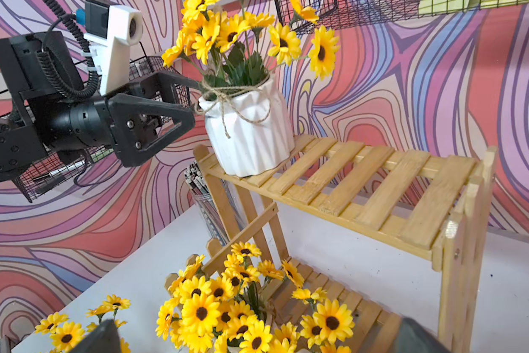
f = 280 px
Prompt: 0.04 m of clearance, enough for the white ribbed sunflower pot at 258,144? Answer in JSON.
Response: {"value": false}

